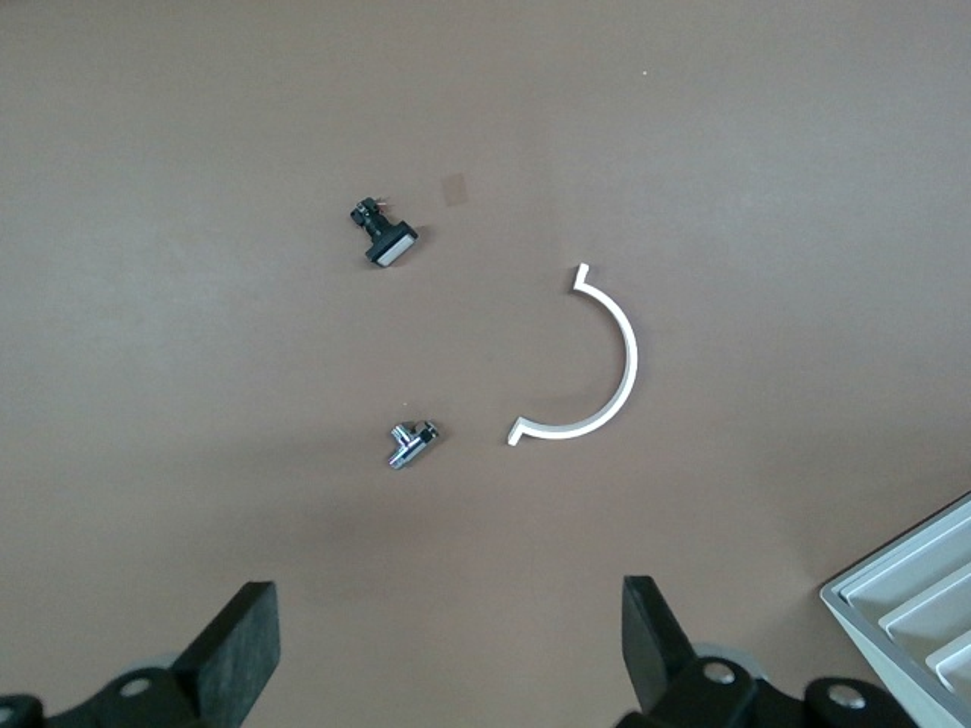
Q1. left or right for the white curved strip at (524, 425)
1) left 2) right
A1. 2

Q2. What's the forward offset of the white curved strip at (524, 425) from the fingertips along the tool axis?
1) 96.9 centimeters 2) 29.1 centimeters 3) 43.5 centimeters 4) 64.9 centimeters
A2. 3

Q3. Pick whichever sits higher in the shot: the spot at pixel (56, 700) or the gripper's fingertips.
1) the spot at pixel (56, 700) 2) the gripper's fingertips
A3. 2

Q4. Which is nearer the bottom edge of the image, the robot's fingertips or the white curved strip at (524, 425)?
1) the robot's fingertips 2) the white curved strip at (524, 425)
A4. 1

